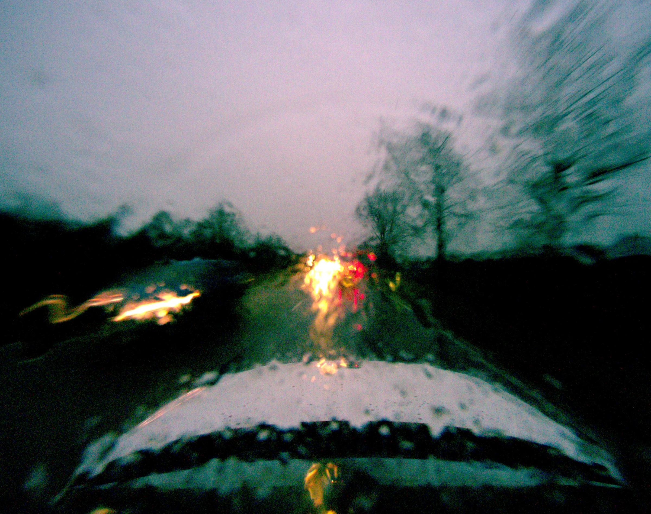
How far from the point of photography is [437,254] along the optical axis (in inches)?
534

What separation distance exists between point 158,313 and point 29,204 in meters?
10.3

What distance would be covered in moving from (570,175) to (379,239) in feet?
97.2

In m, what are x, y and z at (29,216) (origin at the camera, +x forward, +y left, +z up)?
(10.84, 11.43, 1.55)

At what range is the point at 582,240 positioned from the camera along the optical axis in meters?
7.16

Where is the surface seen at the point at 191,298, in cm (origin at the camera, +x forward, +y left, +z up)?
(580, 285, -89)

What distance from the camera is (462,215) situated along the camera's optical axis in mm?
12495

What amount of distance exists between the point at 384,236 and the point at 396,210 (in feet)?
13.0

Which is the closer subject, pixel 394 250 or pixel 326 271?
pixel 394 250

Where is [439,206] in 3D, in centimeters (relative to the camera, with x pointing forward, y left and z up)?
(1359, -602, 261)

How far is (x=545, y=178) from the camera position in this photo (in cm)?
746

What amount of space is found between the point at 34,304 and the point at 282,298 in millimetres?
7605

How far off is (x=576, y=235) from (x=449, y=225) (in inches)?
247

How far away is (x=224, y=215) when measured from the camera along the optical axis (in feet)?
94.3

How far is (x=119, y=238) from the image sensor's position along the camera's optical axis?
43.5 feet

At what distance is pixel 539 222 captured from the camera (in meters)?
8.29

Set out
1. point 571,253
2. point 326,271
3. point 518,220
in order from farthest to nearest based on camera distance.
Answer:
point 326,271 > point 518,220 > point 571,253

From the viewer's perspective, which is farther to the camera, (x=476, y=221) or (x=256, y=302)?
(x=476, y=221)

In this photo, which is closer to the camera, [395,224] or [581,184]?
[581,184]

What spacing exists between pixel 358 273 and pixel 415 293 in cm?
590

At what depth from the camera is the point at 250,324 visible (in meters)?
6.74

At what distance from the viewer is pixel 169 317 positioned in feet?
18.1

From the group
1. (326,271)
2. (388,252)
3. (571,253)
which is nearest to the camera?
(571,253)
